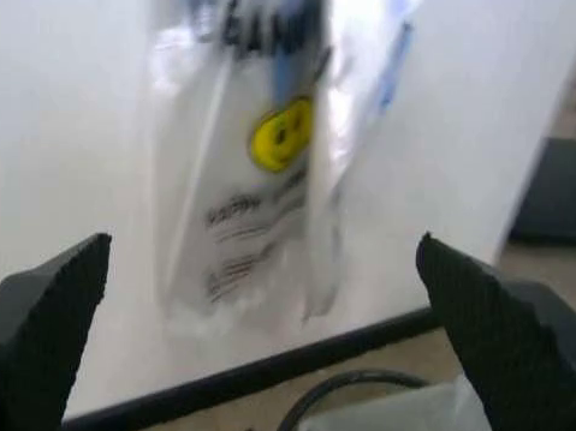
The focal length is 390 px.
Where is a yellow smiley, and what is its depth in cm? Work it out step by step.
Location: (281, 136)
Opposite edges: (266, 115), (302, 151)
Apparent span = √((302 - 266)² + (151 - 115)²) = 51 px
Physical span ≈ 5.7 cm
Distance = focal length × physical span / apparent span = 390 × 5.7 / 51 = 43.6 cm
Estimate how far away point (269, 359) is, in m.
0.645
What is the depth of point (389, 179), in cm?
56.3
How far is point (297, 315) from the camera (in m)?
0.619
